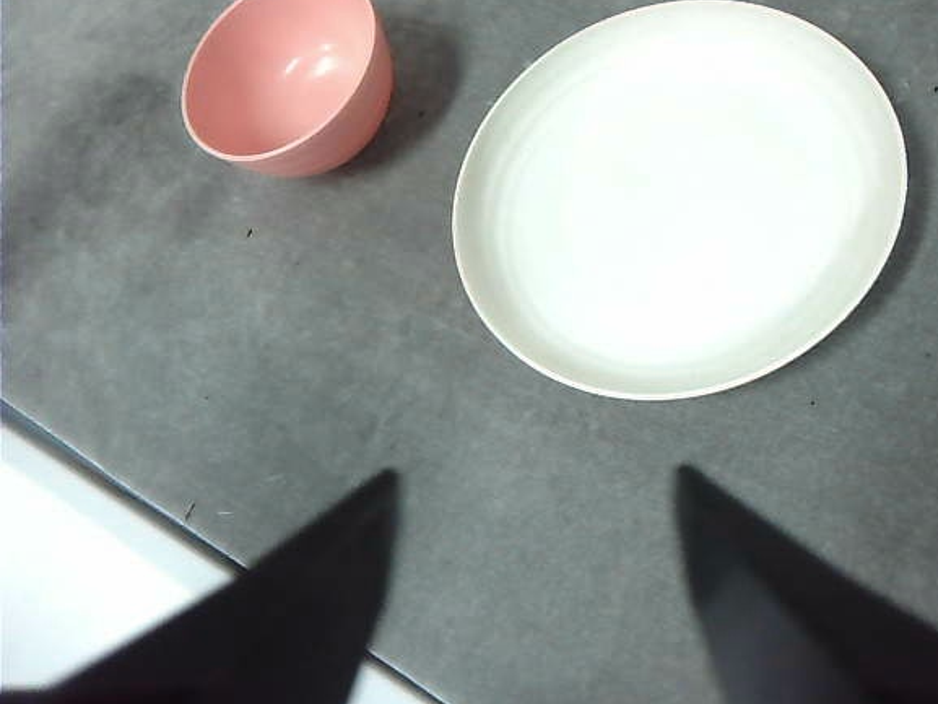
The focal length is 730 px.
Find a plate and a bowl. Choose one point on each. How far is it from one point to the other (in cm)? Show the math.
Plate: pixel (680, 195), depth ~ 34.9 cm
Bowl: pixel (288, 73), depth ~ 44.7 cm
Gap in the image plane ~ 23.6 cm
Depth gap = 44.7 - 34.9 = 9.8 cm
Distance = sqrt(gap in the image plane**2 + depth gap**2) = sqrt(23.6**2 + 9.8**2) = 25.6 cm
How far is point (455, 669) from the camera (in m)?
0.31
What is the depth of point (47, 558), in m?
0.40
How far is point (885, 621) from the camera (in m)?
0.08
